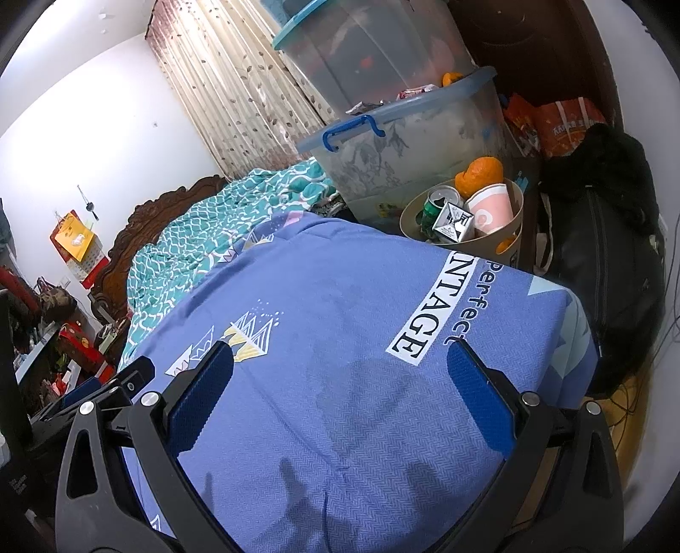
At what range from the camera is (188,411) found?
6.6 centimetres

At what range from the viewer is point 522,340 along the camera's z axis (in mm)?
164

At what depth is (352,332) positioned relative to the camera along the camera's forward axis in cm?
26.8

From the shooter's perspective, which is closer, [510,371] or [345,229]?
[510,371]

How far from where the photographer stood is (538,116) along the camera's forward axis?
67.8 cm

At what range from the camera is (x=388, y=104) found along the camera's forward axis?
400 millimetres

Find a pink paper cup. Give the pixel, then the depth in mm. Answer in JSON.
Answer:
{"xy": [488, 209], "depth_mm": 343}

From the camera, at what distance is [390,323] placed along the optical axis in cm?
25.2

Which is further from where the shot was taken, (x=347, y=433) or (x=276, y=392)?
(x=276, y=392)

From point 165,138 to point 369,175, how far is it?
8.093 ft

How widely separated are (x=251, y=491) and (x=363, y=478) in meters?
0.11

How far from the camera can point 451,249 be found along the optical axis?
0.32 meters

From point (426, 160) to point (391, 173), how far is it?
0.307ft

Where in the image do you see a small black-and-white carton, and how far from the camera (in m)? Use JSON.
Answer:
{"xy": [452, 221], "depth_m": 0.327}

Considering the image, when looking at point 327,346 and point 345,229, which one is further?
point 345,229

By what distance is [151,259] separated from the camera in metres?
1.71

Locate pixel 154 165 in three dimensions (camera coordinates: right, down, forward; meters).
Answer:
(-1.766, -1.028, 1.891)

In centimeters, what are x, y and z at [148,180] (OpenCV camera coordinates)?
(-180.0, -87.9, 187.6)

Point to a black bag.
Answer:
(603, 264)

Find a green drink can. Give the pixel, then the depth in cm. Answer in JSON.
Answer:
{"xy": [433, 204], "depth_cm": 38.6}

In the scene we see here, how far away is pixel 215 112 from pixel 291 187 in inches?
60.25

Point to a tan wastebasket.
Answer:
(516, 204)
